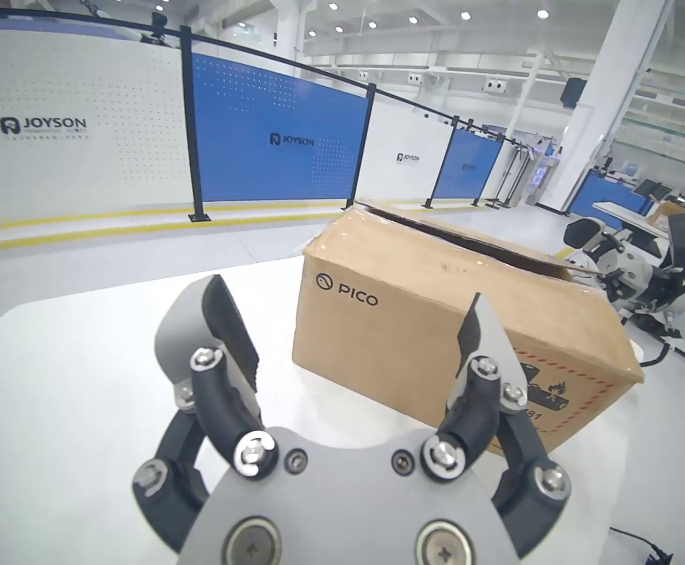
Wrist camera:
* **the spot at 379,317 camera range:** 0.24 m
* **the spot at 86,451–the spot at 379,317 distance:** 0.29 m
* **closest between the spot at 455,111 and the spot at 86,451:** the spot at 86,451
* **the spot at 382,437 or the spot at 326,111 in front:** the spot at 382,437
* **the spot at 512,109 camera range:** 4.76 m
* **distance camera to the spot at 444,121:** 2.94 m
